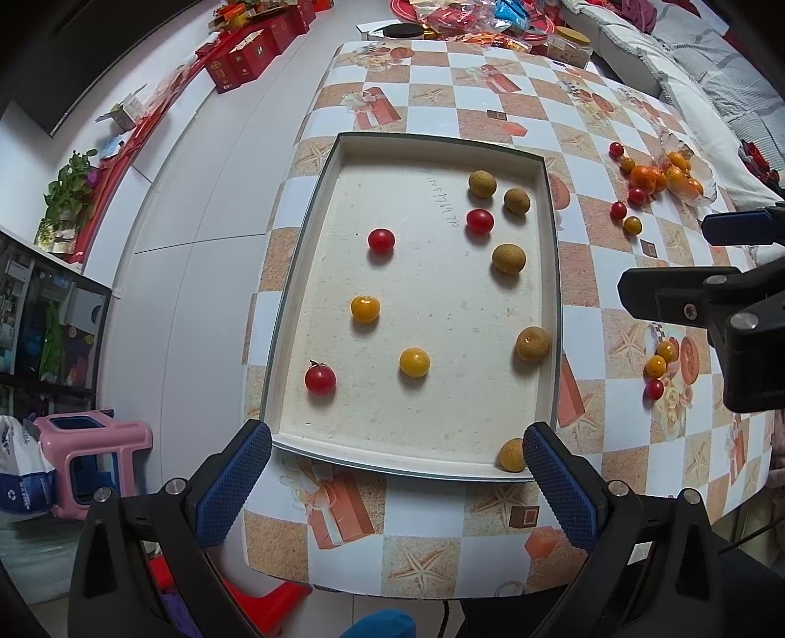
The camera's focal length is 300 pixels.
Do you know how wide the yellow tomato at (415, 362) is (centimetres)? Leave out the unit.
2.2
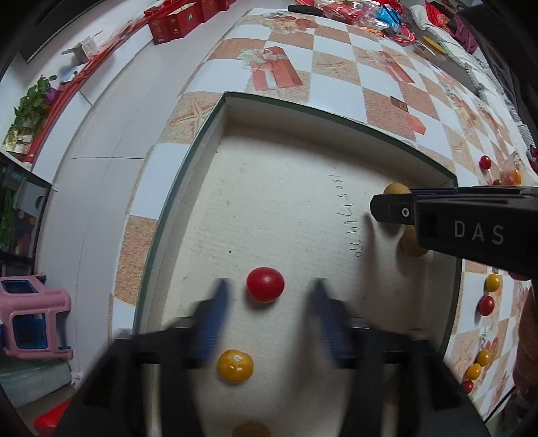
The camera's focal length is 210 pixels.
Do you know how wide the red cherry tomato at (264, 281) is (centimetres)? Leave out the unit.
2.1
